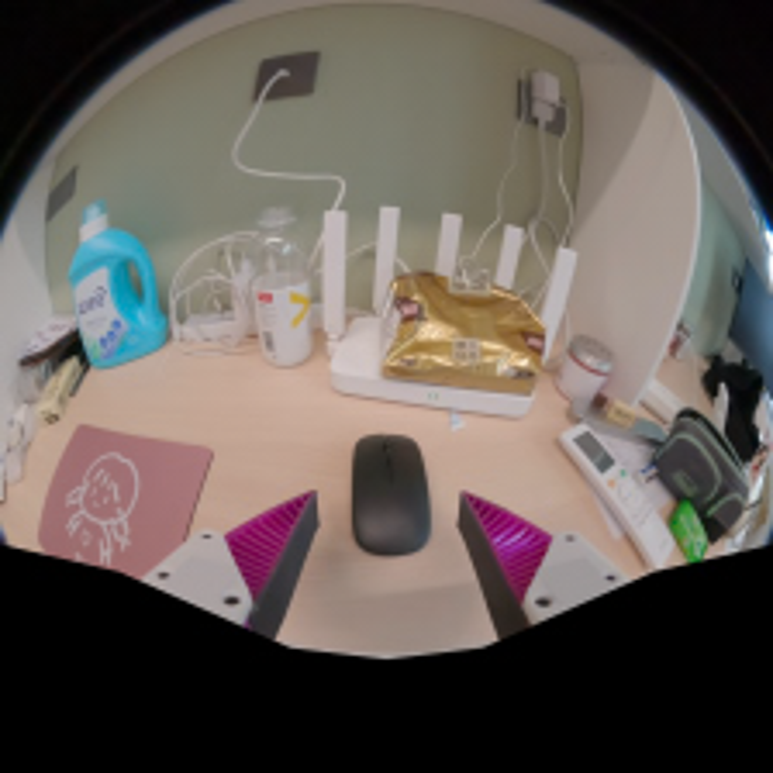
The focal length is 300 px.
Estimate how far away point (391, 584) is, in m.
0.175
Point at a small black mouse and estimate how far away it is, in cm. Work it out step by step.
Pixel: (391, 498)
Endpoints: (353, 495), (426, 495)
Span in the image = 426 - 353 = 73 px
Physical span ≈ 5.2 cm
Depth = focal length × physical span / span in the image = 300 × 5.2 / 73 = 21.4 cm
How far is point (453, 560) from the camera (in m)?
0.190
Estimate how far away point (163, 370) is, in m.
0.335
